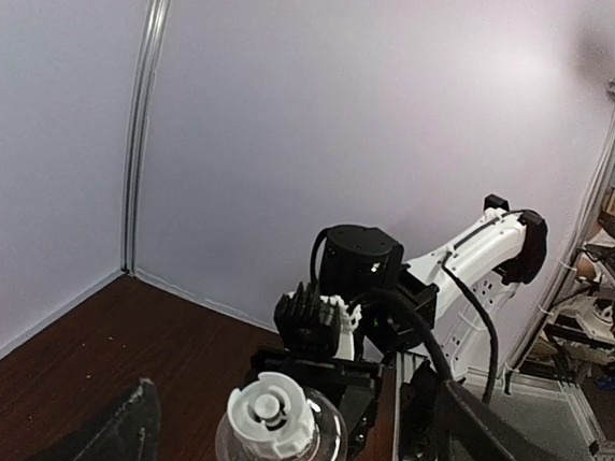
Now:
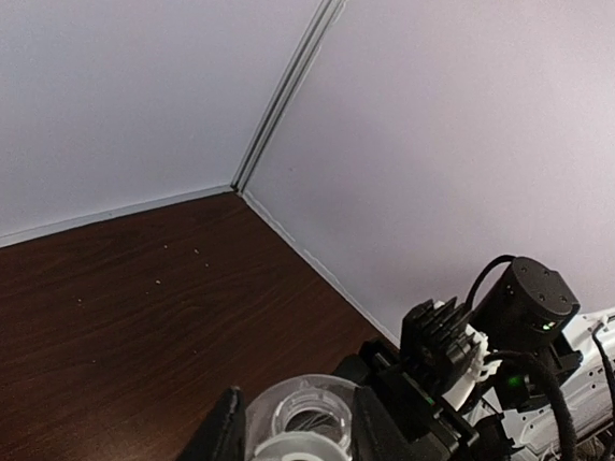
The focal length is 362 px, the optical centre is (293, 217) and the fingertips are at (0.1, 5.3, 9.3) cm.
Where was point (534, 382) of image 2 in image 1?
[397, 320]
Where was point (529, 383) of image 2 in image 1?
[393, 323]
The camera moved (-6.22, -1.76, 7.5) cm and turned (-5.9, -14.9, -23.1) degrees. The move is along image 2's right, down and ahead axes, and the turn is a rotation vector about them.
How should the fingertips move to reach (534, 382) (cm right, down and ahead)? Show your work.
In image 1: (397, 320)
Lens distortion: too large to triangulate
Depth: about 21.9 cm
Right of the camera: about 18.8 cm
Down from the camera: about 12.8 cm
From the fingertips = (right, down, depth) - fingertips = (18.8, 12.8, 21.9) - (0.1, 5.3, 9.3) = (18.7, 7.5, 12.6) cm
Would closing now pinch that exact spot? no
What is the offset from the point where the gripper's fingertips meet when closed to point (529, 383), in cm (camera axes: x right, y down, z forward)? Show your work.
In image 1: (393, 323)
Lens distortion: too large to triangulate
Depth: about 22.3 cm
Right of the camera: about 18.6 cm
Down from the camera: about 13.1 cm
From the fingertips = (right, down, depth) - fingertips = (18.6, 13.1, 22.3) - (0.1, 5.3, 9.3) = (18.5, 7.8, 13.0) cm
Would closing now pinch that exact spot? no
